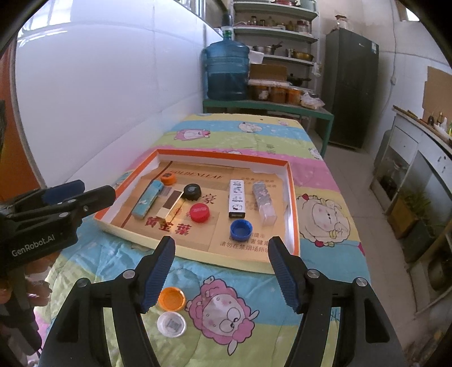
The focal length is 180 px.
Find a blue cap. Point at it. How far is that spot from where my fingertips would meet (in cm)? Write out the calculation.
Where the fingertips would meet: pixel (224, 241), depth ≈ 12.9 cm
Blue cap: pixel (240, 227), depth ≈ 24.1 cm
Ahead = object depth − fingertip depth = 24.1 − 12.9 = 11.2 cm
Right of the fingertips ≈ 2.4 cm
Down from the fingertips ≈ 1.2 cm
Total distance = √(ahead² + right² + down²) = √(11.2² + 2.4² + 1.2²) = 11.5 cm
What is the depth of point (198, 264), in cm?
20.1
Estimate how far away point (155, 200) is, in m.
0.288
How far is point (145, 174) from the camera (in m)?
0.346
